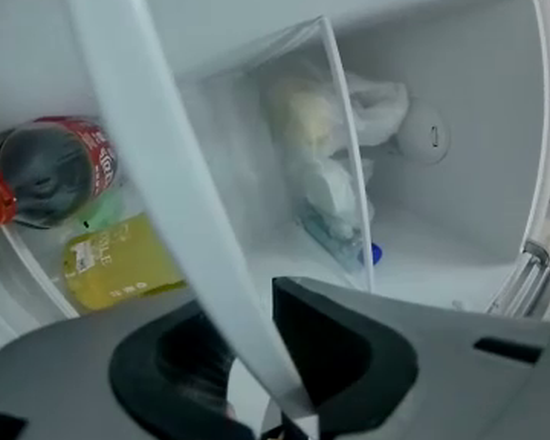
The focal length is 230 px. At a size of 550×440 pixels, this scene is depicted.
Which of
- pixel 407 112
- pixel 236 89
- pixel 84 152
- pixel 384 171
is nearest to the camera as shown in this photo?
pixel 84 152

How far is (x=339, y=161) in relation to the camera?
14.27 inches

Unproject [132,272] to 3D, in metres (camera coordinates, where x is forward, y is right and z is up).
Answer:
(0.240, -0.160, -0.066)

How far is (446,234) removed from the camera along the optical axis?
41.7cm

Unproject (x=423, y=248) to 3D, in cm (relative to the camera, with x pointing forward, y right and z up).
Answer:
(41.8, 28.7, -6.4)

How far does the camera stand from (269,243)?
57.5cm

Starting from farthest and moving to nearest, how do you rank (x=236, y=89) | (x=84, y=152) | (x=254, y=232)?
(x=254, y=232) > (x=236, y=89) > (x=84, y=152)

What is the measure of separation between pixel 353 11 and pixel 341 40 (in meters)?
0.242

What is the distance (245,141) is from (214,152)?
7.2cm

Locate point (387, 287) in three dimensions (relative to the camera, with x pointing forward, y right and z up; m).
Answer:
(0.385, 0.192, -0.122)

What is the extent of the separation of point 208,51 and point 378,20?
0.869 feet

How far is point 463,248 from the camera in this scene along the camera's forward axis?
0.378 m

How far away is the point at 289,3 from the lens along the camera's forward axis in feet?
0.399

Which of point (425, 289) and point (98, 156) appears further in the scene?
point (425, 289)

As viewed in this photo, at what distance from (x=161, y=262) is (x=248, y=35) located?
266 millimetres

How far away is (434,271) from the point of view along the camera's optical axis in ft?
1.225

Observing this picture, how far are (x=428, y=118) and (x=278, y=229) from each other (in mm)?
420

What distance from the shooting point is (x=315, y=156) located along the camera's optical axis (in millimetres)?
365

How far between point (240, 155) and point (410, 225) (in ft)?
1.322

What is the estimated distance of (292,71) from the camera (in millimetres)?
387

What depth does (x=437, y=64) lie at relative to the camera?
265mm

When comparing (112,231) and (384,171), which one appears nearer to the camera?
(112,231)

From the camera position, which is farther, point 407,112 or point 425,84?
point 407,112
